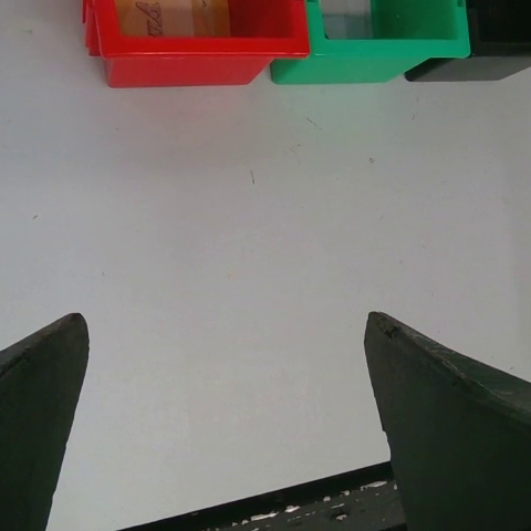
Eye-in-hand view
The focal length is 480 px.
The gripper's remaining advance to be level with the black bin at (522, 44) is 254 mm.
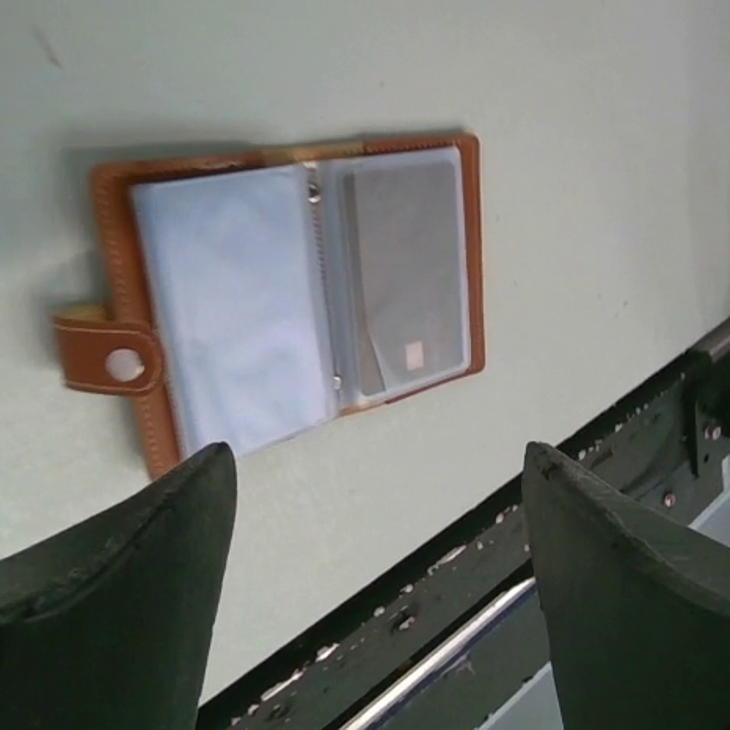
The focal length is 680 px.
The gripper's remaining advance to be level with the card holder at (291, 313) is 88 mm.
